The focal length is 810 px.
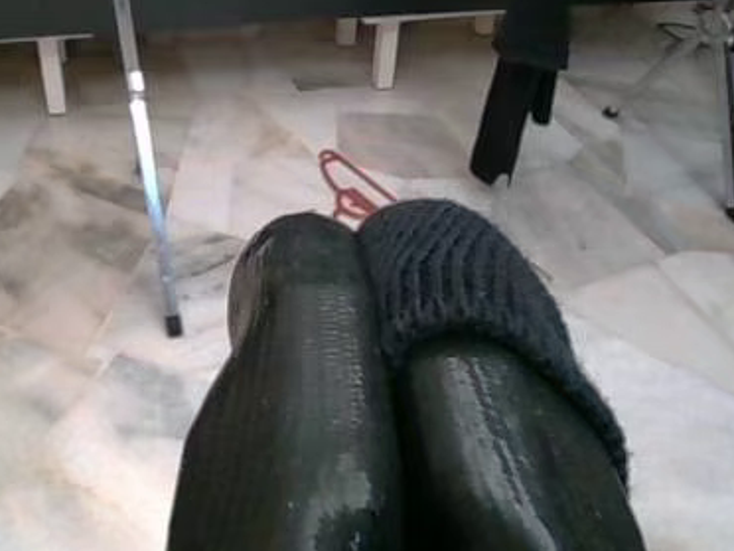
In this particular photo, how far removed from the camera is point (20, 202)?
135.2cm

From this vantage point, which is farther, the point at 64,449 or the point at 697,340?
the point at 697,340

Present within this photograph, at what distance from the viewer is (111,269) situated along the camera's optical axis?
124.4 cm

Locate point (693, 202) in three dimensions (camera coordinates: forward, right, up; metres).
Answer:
(1.544, 0.610, 0.141)

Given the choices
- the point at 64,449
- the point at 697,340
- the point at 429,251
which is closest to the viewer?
the point at 429,251

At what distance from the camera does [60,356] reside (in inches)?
43.30

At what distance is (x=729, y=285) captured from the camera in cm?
136.3

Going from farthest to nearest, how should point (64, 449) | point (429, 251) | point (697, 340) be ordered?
point (697, 340) > point (64, 449) > point (429, 251)

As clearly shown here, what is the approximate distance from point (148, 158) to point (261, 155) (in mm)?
443

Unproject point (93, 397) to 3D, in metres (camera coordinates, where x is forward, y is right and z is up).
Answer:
(1.054, -0.362, -0.160)

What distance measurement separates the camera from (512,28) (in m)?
1.137

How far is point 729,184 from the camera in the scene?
1500 mm

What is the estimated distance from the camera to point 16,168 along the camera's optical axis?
142.2 cm

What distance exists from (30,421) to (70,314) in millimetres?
195

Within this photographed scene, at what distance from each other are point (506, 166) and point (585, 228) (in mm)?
184

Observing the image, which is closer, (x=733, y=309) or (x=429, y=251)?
(x=429, y=251)

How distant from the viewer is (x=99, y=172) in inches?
56.80

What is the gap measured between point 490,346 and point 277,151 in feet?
4.967

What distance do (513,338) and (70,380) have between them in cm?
109.4

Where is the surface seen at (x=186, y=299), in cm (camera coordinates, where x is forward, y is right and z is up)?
(120.9, -27.5, -3.5)

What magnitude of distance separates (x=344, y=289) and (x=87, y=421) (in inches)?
40.56

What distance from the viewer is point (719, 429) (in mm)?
1127

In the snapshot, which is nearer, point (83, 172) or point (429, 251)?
point (429, 251)
